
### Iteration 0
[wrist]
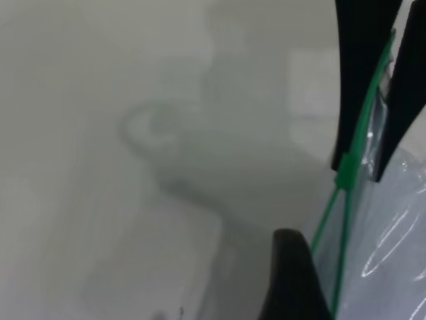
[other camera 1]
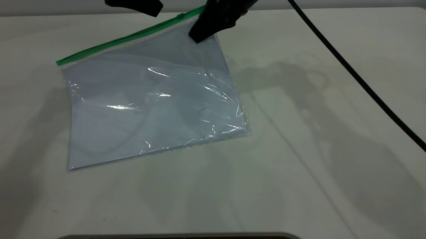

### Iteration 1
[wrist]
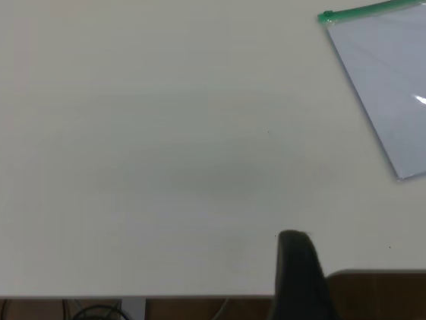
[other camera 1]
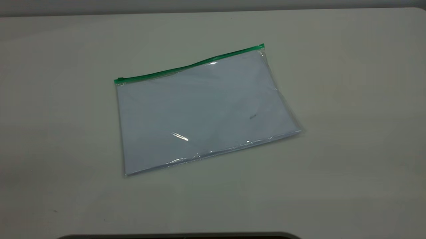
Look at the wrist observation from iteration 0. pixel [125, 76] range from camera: 35.2 centimeters
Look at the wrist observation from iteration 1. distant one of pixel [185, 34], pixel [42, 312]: Pixel [42, 312]
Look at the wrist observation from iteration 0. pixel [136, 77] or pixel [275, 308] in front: Pixel [275, 308]
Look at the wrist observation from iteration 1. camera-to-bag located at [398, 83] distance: 54.9 centimeters
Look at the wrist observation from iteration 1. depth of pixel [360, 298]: 125.3 centimeters
